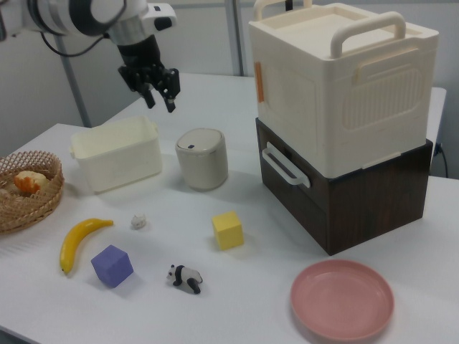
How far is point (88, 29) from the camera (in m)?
0.698
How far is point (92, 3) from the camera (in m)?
0.677
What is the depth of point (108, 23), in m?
0.716
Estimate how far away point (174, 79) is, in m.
0.871
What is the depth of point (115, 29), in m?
0.785
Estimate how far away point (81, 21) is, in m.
0.683
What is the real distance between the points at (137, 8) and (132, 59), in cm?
9.9
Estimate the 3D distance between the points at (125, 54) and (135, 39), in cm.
4.5
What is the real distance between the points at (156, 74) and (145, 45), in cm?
6.7
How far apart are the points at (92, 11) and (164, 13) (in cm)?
15.7
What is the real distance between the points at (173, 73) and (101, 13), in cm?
19.9
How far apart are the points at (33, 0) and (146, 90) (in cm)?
29.6
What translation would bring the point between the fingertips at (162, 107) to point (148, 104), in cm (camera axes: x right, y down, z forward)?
-3.1, -0.7, -0.3
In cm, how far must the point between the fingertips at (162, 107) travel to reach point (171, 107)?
3.9
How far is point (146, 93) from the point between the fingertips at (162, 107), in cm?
4.5
